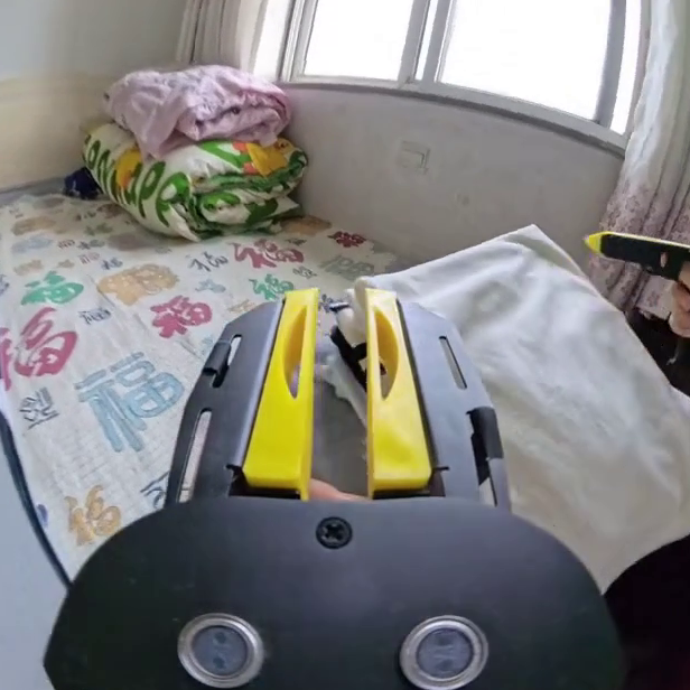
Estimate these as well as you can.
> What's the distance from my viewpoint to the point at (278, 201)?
Around 54.1 inches
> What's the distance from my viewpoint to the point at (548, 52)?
Around 31.8 inches
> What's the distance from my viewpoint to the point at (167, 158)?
Around 37.5 inches
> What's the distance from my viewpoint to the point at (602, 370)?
Around 12.8 inches
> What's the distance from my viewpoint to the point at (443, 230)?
Around 47.9 inches
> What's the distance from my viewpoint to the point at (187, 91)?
Around 34.5 inches
